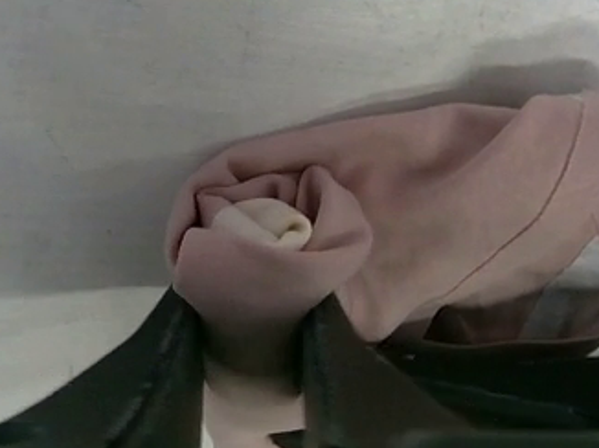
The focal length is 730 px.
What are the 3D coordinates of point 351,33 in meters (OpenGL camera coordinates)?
(0.009, 0.033, -0.125)

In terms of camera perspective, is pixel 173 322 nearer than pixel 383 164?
Yes

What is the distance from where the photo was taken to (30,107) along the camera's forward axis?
0.11 meters

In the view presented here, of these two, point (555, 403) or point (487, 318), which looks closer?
point (555, 403)

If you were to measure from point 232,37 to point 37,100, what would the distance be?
1.27 inches

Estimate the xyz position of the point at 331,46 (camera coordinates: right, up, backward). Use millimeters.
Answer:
(6, 31, -125)

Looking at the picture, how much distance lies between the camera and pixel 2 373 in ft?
0.51

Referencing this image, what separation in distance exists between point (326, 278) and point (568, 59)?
7.0cm

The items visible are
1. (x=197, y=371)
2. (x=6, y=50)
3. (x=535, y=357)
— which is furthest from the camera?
(x=535, y=357)

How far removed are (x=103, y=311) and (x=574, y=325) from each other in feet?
0.40

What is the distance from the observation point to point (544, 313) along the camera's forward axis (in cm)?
19.5

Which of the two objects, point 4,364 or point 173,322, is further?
point 4,364

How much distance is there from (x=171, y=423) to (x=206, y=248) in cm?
3.2

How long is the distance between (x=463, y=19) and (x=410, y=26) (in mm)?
11

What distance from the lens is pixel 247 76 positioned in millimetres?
123

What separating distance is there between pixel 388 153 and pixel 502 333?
0.243ft

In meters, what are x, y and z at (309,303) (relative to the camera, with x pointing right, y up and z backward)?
(0.002, -0.014, -0.130)

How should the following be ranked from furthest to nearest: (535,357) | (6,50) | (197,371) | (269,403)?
(535,357) > (269,403) > (197,371) > (6,50)

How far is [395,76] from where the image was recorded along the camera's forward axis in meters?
0.14

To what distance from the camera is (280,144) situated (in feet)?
0.43

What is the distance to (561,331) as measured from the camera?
7.81 inches

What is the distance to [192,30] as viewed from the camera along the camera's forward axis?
0.370ft

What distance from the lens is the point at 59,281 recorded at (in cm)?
14.2
